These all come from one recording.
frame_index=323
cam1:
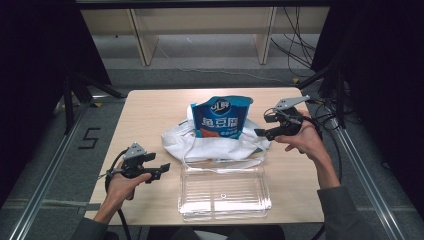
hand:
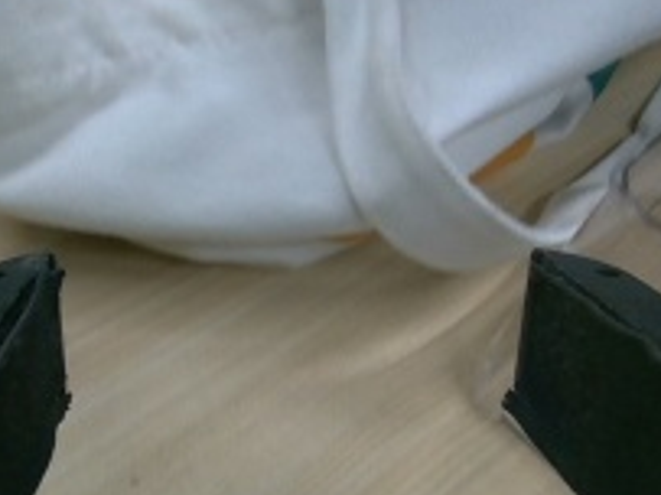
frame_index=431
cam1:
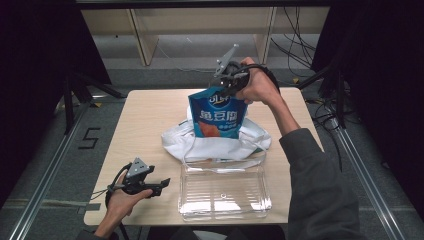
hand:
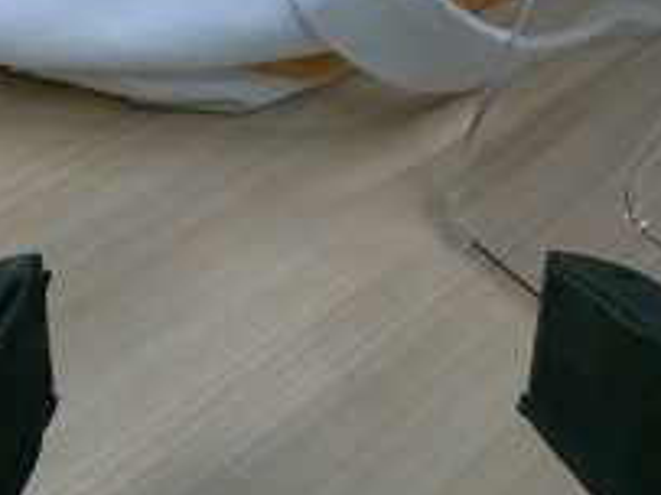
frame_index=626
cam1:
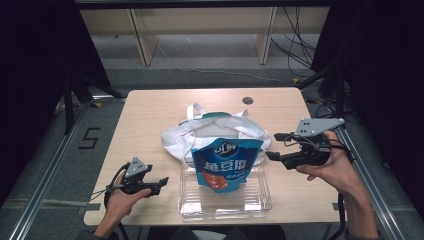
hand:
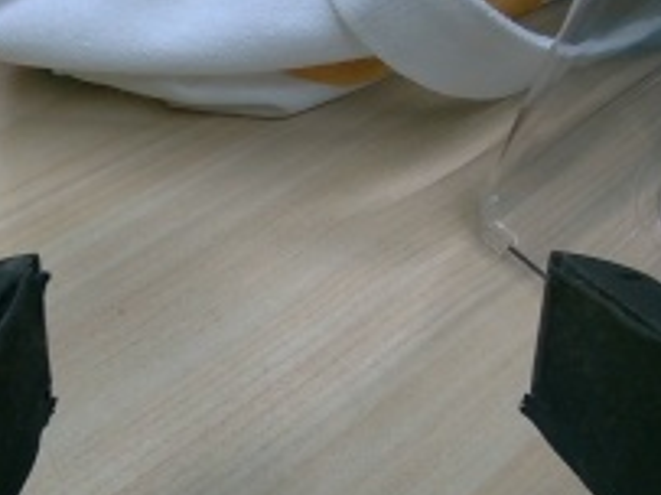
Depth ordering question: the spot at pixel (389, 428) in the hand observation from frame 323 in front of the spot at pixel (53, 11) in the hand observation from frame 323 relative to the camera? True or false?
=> False
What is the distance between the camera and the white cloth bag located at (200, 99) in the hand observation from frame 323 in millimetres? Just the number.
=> 177
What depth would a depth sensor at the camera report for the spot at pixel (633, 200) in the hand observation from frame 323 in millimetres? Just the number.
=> 132
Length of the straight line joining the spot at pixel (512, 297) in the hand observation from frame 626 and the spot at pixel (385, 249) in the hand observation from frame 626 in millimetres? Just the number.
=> 32
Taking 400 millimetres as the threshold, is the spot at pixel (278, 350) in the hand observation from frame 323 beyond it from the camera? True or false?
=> False
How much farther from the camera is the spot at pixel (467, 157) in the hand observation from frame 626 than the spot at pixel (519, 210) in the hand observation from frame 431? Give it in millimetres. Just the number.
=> 32
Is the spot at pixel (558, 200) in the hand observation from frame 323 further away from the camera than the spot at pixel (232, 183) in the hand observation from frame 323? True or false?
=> True
